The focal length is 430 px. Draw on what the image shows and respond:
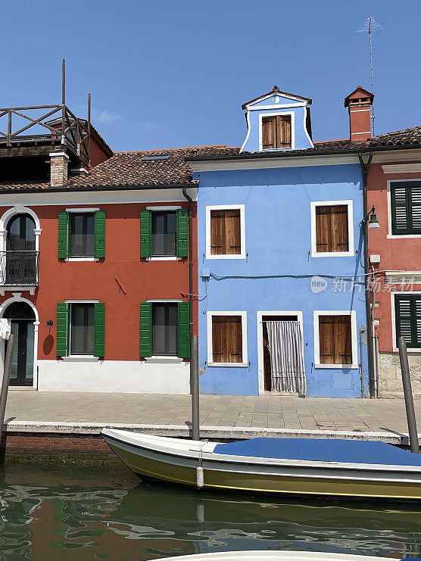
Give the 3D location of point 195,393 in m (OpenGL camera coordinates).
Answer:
(-0.30, -2.30, -8.68)

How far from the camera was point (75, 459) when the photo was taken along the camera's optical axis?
8962mm

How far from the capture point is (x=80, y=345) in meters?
14.4

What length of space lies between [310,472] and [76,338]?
9765 mm

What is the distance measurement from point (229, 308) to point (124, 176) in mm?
6014

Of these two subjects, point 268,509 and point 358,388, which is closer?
point 268,509

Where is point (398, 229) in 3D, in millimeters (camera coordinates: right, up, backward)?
(5711, 1563, -12874)

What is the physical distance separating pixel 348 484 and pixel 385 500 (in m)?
0.68

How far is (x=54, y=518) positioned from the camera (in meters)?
6.65

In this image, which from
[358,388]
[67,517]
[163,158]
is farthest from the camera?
[163,158]

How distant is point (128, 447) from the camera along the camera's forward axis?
7813 mm

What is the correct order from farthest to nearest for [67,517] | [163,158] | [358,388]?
[163,158] → [358,388] → [67,517]

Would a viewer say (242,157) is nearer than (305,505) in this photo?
No

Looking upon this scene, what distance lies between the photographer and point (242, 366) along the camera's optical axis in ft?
43.4

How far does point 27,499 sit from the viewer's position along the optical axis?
743 cm

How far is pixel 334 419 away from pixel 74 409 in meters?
6.37

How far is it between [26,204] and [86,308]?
417cm

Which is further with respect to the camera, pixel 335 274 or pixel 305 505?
pixel 335 274

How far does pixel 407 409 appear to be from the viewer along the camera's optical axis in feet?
26.0

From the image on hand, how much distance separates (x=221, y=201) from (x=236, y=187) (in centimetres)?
67

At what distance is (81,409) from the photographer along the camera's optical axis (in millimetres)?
10815

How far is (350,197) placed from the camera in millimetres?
13209

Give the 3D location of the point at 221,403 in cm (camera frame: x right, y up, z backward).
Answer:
(30, -340, -1177)
